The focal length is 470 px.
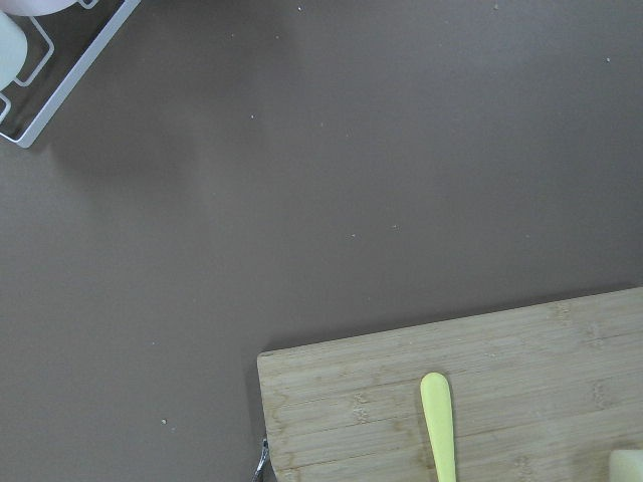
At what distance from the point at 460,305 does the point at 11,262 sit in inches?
14.39

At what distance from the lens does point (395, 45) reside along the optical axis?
1.387ft

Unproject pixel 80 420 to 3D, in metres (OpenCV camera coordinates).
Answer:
(-0.185, 0.135, 0.357)

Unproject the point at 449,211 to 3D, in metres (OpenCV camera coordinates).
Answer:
(0.109, -0.028, 0.400)

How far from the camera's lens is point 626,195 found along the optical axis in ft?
1.350

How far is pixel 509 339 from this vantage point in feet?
1.236

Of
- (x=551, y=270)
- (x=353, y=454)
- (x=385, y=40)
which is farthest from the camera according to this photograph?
(x=385, y=40)

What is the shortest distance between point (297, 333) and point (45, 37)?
325 millimetres

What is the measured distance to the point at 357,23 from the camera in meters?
0.424

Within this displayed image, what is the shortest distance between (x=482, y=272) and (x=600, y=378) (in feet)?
0.408

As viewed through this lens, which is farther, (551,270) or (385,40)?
(385,40)

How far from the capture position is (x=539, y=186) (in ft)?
1.340

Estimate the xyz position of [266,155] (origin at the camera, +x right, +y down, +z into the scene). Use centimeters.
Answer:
(-4.7, -7.6, 39.9)

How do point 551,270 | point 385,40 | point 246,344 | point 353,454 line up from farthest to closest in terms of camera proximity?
1. point 385,40
2. point 551,270
3. point 246,344
4. point 353,454

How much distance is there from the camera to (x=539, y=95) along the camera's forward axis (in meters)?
0.422

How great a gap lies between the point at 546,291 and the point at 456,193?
0.366 feet

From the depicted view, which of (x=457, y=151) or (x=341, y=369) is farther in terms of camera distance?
(x=457, y=151)

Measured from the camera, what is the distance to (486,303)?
1.276 feet

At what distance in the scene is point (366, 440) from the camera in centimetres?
35.1

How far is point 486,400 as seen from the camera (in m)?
0.366

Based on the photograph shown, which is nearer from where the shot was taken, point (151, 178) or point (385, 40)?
point (151, 178)

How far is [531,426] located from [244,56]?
0.390m

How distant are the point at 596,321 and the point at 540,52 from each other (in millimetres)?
246
